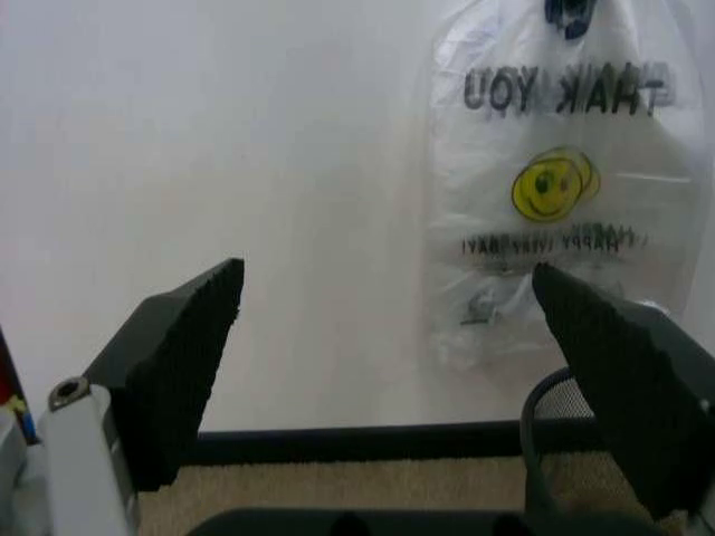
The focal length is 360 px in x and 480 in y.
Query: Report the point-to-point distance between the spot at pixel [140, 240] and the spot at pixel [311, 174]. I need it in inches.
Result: It comes to 9.9 inches.
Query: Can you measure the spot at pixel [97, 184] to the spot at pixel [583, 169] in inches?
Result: roughly 24.9 inches
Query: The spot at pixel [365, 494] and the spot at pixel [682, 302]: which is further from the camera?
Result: That's the spot at pixel [365, 494].
